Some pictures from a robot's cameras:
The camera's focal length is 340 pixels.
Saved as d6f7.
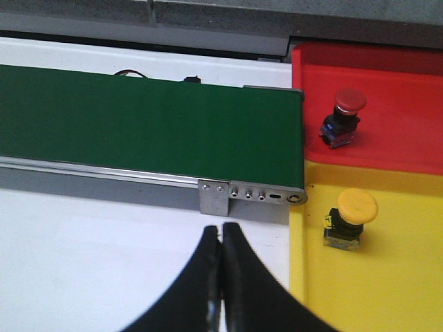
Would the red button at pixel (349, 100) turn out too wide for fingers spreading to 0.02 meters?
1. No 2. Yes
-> 2. Yes
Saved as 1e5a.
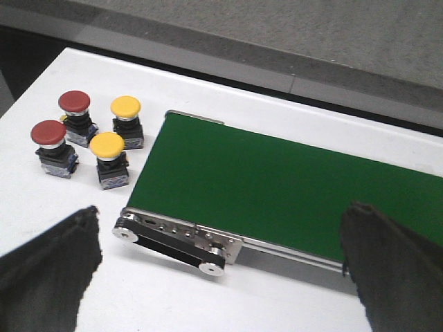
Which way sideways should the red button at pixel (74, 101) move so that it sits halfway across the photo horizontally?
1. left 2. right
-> 2. right
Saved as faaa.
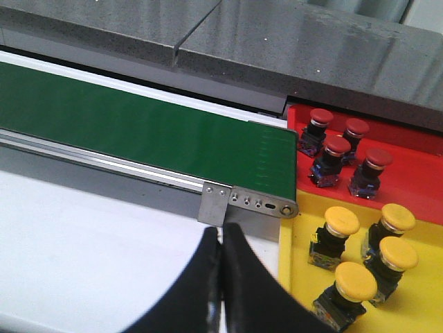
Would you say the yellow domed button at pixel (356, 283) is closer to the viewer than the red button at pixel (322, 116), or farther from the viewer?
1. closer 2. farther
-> 1. closer
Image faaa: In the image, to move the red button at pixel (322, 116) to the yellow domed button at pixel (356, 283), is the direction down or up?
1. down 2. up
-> 1. down
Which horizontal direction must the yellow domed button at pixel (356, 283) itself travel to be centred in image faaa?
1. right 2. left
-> 2. left
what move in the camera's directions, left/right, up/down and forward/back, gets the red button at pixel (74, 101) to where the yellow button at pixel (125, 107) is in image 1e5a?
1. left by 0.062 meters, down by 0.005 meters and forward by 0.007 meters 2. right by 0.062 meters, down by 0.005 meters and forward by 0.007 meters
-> 2. right by 0.062 meters, down by 0.005 meters and forward by 0.007 meters
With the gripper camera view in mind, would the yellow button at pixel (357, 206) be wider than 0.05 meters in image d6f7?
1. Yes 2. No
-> 2. No
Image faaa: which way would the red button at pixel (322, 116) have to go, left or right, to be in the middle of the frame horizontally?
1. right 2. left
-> 2. left
